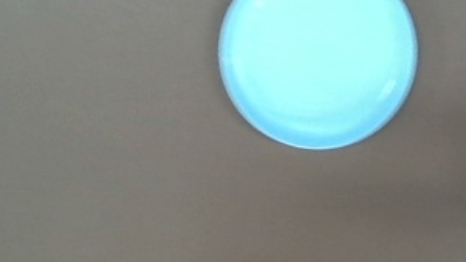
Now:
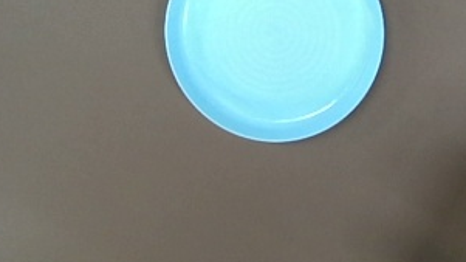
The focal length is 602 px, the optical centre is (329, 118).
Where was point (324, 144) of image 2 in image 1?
[396, 125]
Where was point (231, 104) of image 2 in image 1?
[306, 126]
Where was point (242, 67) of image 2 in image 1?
[302, 91]
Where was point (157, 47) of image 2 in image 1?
[226, 107]
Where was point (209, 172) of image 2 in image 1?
[312, 191]
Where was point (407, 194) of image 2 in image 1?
out of view
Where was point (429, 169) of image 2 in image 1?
out of view
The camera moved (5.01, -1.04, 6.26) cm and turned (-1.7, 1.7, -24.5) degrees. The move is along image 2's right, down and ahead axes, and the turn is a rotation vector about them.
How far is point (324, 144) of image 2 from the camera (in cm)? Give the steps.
Match in image 1: (396, 125)
Lens distortion: small
Corrected for the turn = (396, 125) rotated by (1.7, -1.7, 24.5) degrees = (373, 131)
Disparity in x = 373 - 324 = 49 px
Pixels from centre = 373 - 329 = 44 px
Depth = (focal length × move right - pixels from centre × move ahead) / disparity = (602 × 5.01 - 44 × 6.26) / 49 = (3016.02 - 275.44) / 49 = 2740.58 / 49 = 55.9 cm
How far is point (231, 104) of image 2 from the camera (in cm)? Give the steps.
Match in image 1: (306, 126)
Lens distortion: small
Corrected for the turn = (306, 126) rotated by (1.7, -1.7, 24.5) degrees = (291, 95)
Disparity in x = 291 - 231 = 60 px
Pixels from centre = 291 - 329 = -38 px
Depth = (focal length × move right - pixels from centre × move ahead) / disparity = (602 × 5.01 - (-38) × 6.26) / 60 = (3016.02 - (-237.88)) / 60 = 3253.9 / 60 = 54.2 cm
